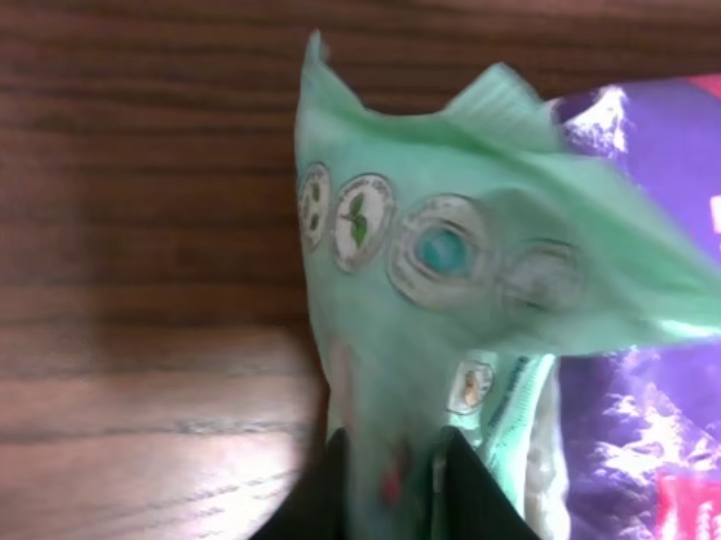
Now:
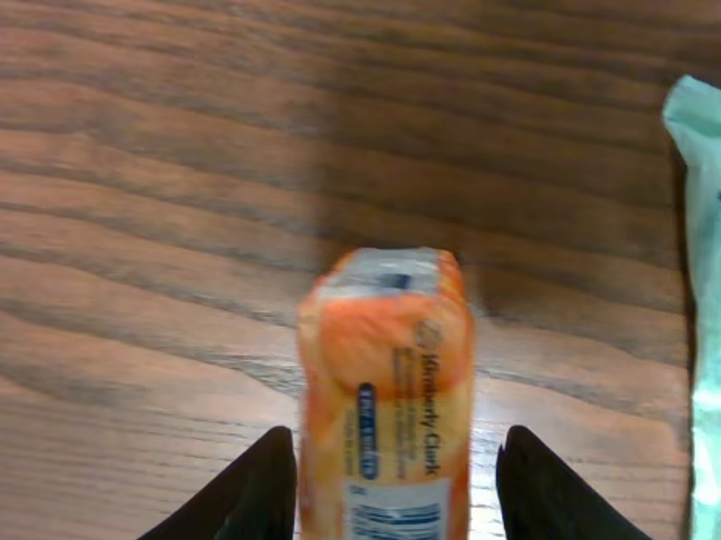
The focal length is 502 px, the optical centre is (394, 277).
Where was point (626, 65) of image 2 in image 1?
[126, 88]
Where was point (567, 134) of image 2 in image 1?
[84, 165]
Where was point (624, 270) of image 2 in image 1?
[190, 290]
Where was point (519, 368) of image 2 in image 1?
[109, 416]
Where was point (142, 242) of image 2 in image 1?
out of view
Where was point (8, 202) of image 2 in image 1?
out of view
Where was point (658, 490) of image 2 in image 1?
hidden
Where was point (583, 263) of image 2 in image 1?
[144, 293]
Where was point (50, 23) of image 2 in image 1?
out of view
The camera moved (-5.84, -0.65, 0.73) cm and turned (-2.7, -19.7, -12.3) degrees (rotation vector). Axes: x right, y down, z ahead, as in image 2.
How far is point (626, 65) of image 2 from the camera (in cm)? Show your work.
Match in image 1: (126, 88)
Lens distortion: small
Without the rotation = (126, 88) rotated by (2.7, 19.7, 12.3) degrees = (359, 49)
Shift in x = 359 − 626 = -267 px
Pixels from centre = 359 − 394 = -35 px
Depth = (focal length × move right − pixels from centre × move ahead) ÷ shift = (502 × (-5.84) − (-35) × 0.73) ÷ (-267) = (-2931.68 − (-25.55)) ÷ (-267) = -2906.13 ÷ (-267) = 10.9 cm
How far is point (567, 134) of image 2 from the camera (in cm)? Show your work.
Match in image 1: (84, 165)
Lens distortion: small
Without the rotation = (84, 165) rotated by (2.7, 19.7, 12.3) degrees = (312, 116)
Shift in x = 312 − 567 = -255 px
Pixels from centre = 312 − 394 = -82 px
Depth = (focal length × move right − pixels from centre × move ahead) ÷ shift = (502 × (-5.84) − (-82) × 0.73) ÷ (-255) = (-2931.68 − (-59.86)) ÷ (-255) = -2871.82 ÷ (-255) = 11.3 cm
